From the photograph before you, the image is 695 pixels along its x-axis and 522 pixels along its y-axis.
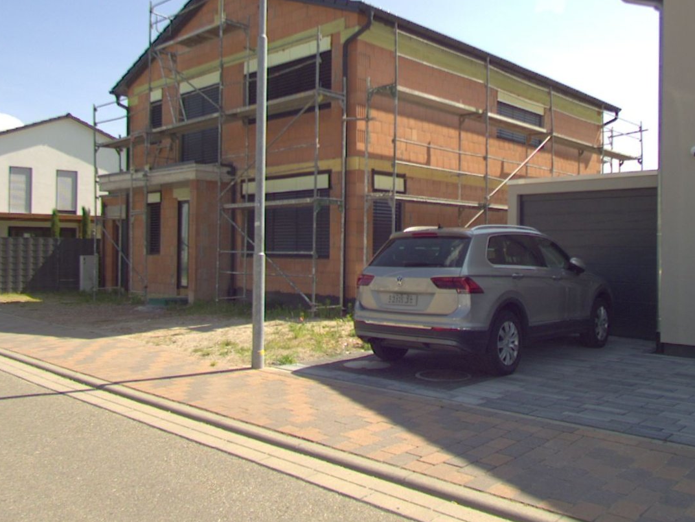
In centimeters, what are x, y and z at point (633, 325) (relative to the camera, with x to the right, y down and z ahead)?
(446, 97, 998)

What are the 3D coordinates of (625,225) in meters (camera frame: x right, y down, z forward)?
(4.41, -0.54, 10.09)

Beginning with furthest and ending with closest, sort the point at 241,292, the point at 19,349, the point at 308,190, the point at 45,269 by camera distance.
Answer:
1. the point at 45,269
2. the point at 241,292
3. the point at 308,190
4. the point at 19,349

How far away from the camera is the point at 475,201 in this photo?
50.9ft

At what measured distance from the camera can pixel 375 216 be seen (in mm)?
13087

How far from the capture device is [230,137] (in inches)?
611

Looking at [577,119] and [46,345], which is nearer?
[46,345]

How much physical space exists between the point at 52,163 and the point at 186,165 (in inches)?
755

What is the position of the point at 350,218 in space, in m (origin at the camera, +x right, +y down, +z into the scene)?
(0.06, -0.83, 12.69)

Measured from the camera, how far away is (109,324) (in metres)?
12.6

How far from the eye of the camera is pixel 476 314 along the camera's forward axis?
6.61 meters

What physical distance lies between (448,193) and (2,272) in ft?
49.8

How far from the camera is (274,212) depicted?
14.6 meters

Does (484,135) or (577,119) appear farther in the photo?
(577,119)

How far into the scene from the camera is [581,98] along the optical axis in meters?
18.9

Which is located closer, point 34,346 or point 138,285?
point 34,346

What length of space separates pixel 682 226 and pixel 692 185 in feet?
1.75

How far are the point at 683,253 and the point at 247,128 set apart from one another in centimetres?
963

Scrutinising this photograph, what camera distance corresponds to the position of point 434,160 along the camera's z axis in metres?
14.4

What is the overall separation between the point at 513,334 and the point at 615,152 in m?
14.2

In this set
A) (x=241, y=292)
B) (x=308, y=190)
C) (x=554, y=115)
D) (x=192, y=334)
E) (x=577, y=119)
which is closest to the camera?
(x=192, y=334)

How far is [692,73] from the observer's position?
8.32 metres

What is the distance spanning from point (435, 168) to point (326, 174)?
9.01 feet
